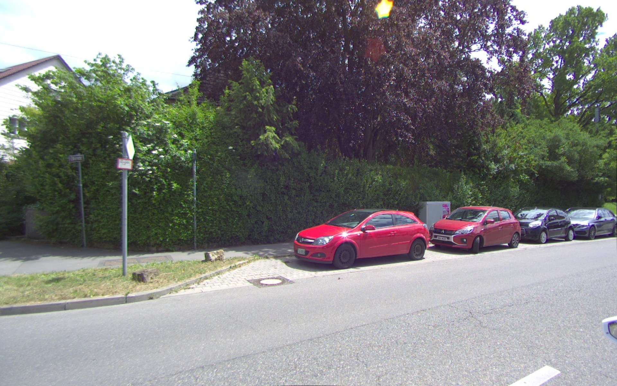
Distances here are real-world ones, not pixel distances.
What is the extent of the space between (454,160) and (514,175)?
4305mm

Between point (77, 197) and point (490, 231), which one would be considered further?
point (490, 231)

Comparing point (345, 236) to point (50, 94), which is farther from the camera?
point (50, 94)

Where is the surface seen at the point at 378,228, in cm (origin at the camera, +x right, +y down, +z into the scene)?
(181, 85, 844)

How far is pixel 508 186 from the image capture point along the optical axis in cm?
1941

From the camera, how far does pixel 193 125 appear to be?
10.7 metres

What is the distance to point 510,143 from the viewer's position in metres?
18.6

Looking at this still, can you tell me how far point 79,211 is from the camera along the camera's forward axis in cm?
995

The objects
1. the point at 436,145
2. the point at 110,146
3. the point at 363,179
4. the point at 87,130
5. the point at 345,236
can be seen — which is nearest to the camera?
the point at 345,236

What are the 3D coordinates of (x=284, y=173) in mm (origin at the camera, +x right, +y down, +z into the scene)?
(-967, -796, 11793)

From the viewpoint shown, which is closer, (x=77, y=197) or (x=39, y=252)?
(x=39, y=252)

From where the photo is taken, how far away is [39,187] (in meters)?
10.3

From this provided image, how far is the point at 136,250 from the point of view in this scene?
367 inches

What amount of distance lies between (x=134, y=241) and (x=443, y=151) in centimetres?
1747

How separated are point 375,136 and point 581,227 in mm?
10648

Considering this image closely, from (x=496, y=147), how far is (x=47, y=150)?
71.5 feet

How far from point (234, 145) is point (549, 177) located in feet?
70.9

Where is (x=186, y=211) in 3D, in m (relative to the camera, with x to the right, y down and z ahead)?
(-3.89, 0.47, 9.90)

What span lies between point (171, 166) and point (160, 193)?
34.4 inches

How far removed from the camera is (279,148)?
10869mm

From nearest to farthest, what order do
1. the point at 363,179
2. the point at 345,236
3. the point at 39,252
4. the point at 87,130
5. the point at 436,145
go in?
the point at 345,236
the point at 39,252
the point at 87,130
the point at 363,179
the point at 436,145

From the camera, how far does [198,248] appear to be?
9856 millimetres

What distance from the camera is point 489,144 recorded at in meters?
18.9
